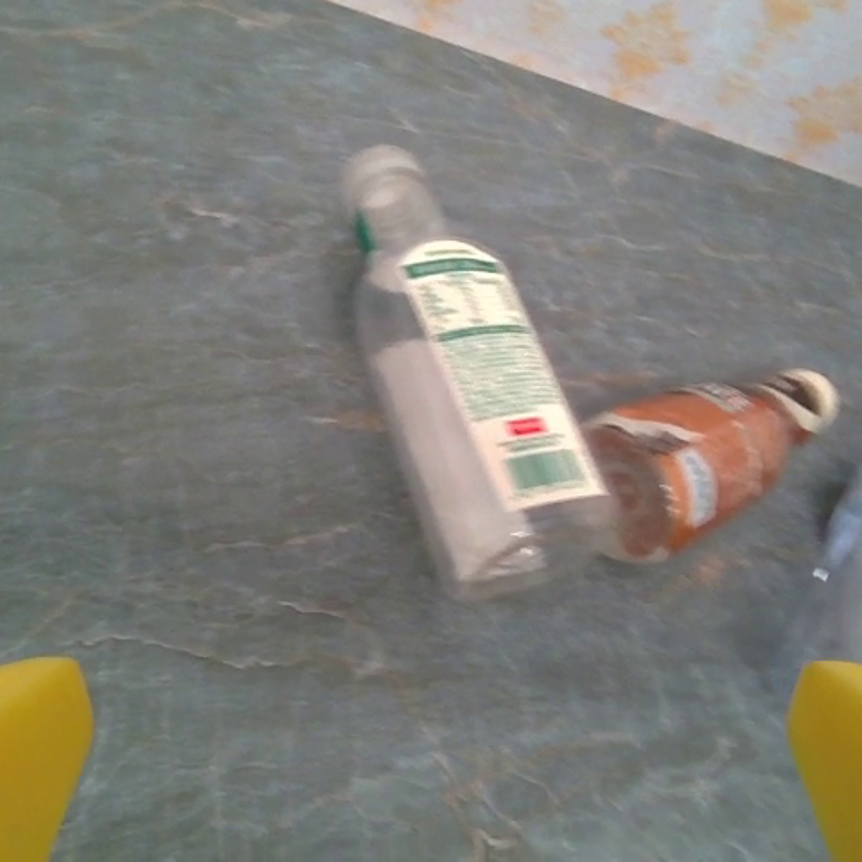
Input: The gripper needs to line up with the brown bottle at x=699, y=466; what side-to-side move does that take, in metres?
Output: right: 0.094 m
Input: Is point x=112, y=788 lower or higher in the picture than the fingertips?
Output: lower
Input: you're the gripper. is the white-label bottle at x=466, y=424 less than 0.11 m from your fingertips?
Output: no
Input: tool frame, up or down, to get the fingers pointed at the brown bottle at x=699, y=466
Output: down
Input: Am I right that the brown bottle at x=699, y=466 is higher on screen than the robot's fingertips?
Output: yes
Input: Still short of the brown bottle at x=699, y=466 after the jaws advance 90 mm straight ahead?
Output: yes
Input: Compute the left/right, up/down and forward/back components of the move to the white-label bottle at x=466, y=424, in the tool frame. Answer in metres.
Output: right: 0.009 m, down: 0.028 m, forward: 0.144 m
